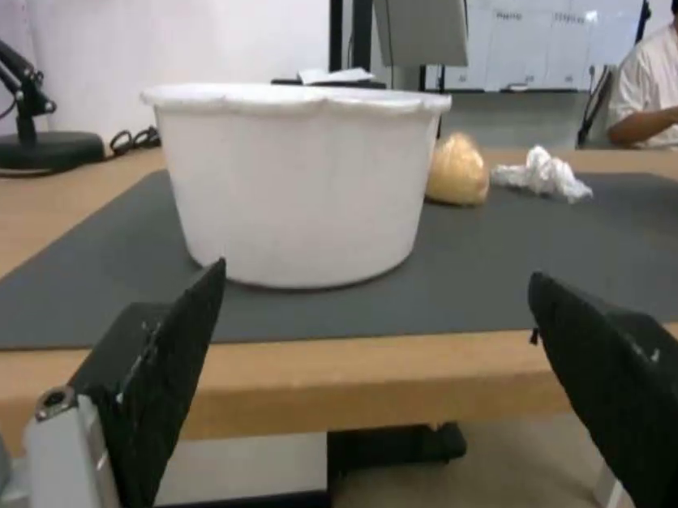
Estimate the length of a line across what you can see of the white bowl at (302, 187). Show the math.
Actual size: about 17.5 cm
Endpoints: (171, 182), (424, 192)
Apparent size = sqrt((424 - 171)^2 + (192 - 182)^2) = 253 px
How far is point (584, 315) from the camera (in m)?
0.100
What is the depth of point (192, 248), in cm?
27.9
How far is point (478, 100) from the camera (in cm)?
295.8
